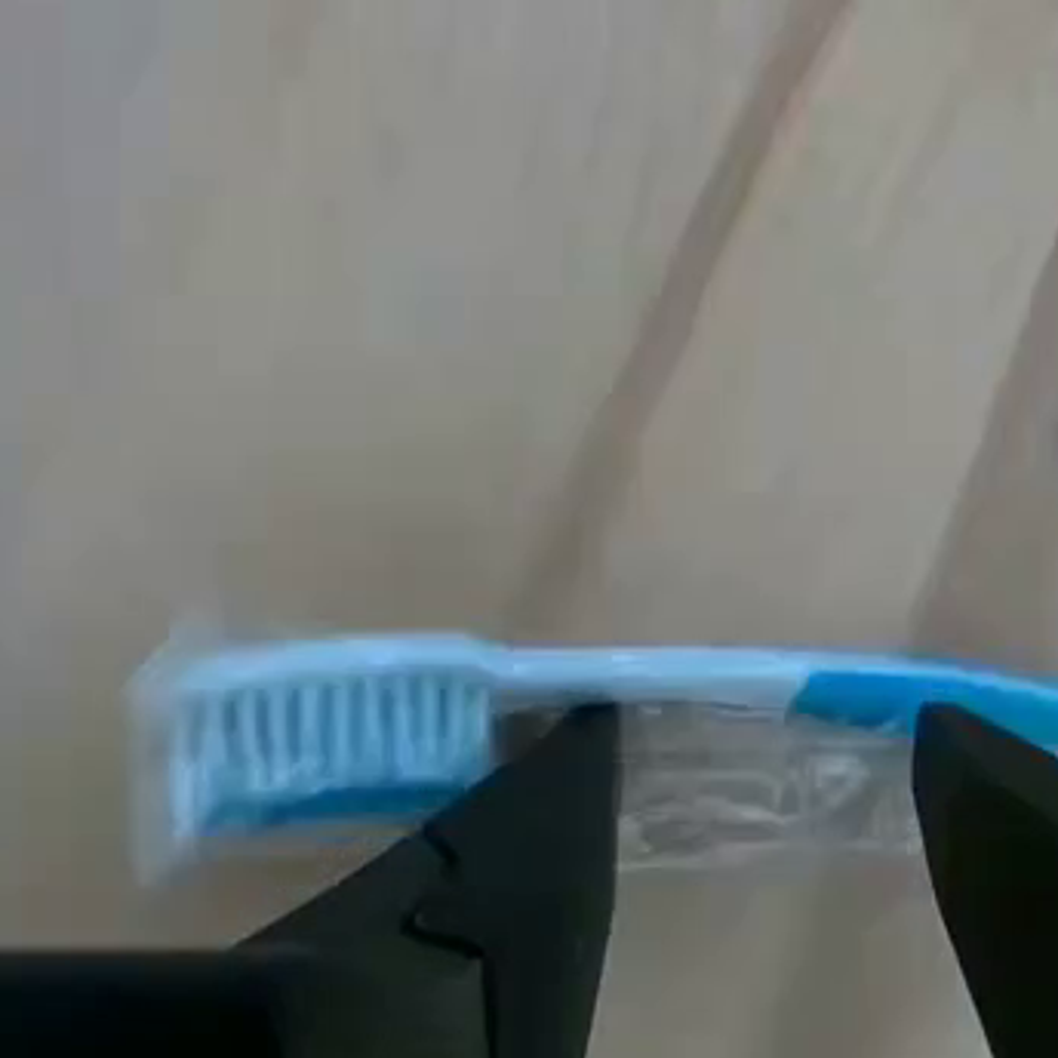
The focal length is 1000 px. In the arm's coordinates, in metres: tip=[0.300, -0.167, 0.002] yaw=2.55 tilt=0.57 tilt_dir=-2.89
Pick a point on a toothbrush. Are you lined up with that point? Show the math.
Toothbrush: pixel (309, 733)
Going straight down, the gripper lands at: (736, 732)
Offset right in the picture ~ -0.046 m
Offset up in the picture ~ 0.002 m
Picture right, in the arm's axes = (cos(yaw), sin(yaw)) = (cos(2.55), sin(2.55)) = (-0.830, 0.558)
Picture up, in the arm's axes = (-sin(yaw), cos(yaw)) = (-0.558, -0.830)
Move = offset right * picture right + offset up * picture up = -0.046 * (-0.830, 0.558) + 0.002 * (-0.558, -0.830) = (0.037, -0.027) m
Target = tip + move = (0.300, -0.167) + (0.037, -0.027) = (0.337, -0.194) m
Length of the move = sqrt(0.037**2 + (-0.027)**2) = 0.046 m
Lined up (within 0.02 m)? 0.046 >= 0.02, so no
